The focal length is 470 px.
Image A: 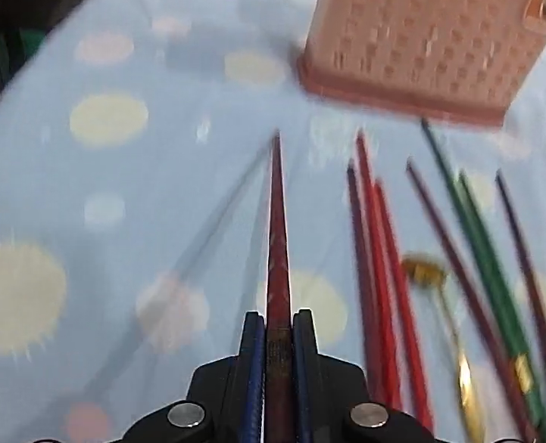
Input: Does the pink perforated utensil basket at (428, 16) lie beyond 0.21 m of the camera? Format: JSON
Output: {"result": true}
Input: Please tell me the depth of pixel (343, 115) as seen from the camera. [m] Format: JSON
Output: {"result_m": 0.331}
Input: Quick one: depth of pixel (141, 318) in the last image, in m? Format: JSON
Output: {"result_m": 0.209}
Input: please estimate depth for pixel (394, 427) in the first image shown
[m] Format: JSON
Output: {"result_m": 0.072}
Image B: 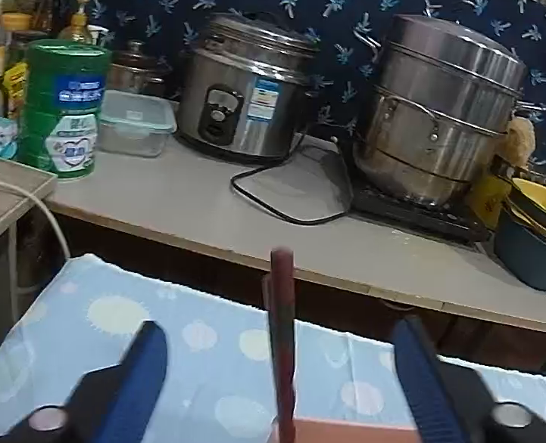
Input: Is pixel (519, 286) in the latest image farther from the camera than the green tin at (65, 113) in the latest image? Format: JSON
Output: {"result": true}
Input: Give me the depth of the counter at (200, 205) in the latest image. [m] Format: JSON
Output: {"result_m": 0.684}
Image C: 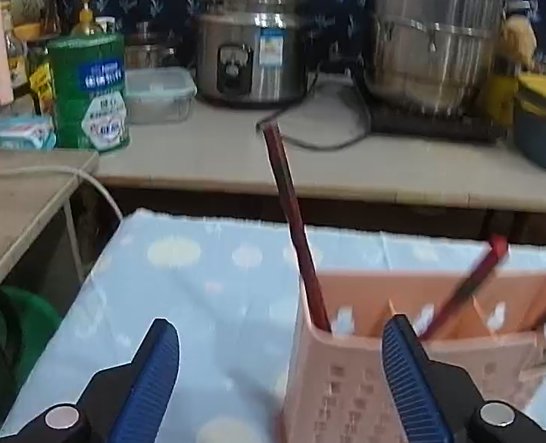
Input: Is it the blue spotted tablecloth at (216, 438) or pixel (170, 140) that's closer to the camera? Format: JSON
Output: {"result": "blue spotted tablecloth at (216, 438)"}
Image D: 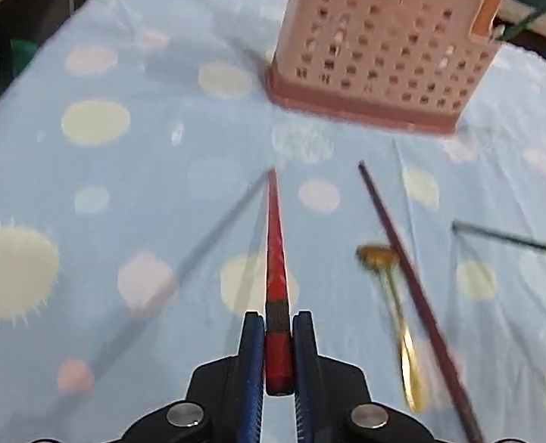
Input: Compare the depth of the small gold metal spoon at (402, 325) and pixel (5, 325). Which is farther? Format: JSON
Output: {"result": "small gold metal spoon at (402, 325)"}
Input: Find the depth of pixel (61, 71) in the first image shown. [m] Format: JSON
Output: {"result_m": 0.311}
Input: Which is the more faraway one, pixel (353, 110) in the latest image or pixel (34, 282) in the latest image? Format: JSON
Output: {"result": "pixel (353, 110) in the latest image"}
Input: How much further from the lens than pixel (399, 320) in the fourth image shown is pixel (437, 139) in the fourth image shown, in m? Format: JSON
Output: {"result_m": 0.129}
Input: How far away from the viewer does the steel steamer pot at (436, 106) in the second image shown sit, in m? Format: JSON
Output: {"result_m": 0.726}
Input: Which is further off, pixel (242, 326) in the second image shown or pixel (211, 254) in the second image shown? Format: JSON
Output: {"result": "pixel (211, 254) in the second image shown"}
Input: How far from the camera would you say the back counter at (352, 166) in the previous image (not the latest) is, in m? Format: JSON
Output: {"result_m": 0.722}
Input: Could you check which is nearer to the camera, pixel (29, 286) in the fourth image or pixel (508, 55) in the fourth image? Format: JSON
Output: {"result": "pixel (29, 286) in the fourth image"}
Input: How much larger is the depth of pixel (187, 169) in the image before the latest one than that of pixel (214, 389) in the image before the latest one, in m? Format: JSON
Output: {"result_m": 0.318}
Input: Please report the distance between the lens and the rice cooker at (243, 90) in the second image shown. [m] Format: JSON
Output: {"result_m": 0.802}
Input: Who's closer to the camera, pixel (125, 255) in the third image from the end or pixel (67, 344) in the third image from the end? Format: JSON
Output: {"result": "pixel (67, 344) in the third image from the end"}
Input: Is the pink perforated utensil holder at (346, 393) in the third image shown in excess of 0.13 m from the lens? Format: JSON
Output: {"result": true}
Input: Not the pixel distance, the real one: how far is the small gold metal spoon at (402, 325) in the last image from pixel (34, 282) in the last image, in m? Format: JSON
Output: {"result_m": 0.216}
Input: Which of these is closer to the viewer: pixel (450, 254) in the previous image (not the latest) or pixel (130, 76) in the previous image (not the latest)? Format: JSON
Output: {"result": "pixel (450, 254) in the previous image (not the latest)"}
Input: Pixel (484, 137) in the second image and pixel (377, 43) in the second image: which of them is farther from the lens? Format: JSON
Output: {"result": "pixel (377, 43) in the second image"}
